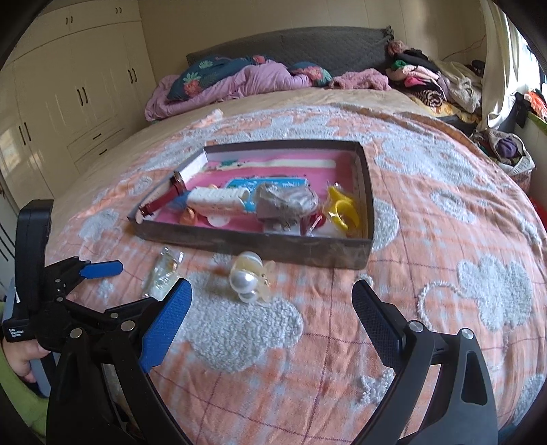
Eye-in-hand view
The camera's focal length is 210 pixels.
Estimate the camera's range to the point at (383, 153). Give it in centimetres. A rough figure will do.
About 35 cm
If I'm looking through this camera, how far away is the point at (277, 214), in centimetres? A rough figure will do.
About 21 cm
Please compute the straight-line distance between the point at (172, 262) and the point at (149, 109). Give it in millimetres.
About 1762 mm
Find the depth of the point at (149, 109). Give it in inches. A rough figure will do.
About 52 in
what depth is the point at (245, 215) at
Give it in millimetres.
About 254 mm
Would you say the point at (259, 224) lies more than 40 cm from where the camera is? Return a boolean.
False
